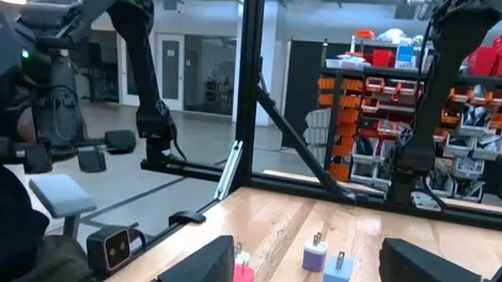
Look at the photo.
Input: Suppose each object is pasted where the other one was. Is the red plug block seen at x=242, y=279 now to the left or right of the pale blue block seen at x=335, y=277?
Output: right
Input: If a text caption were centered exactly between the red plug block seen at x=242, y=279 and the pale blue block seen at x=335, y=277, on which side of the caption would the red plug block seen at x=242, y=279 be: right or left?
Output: left
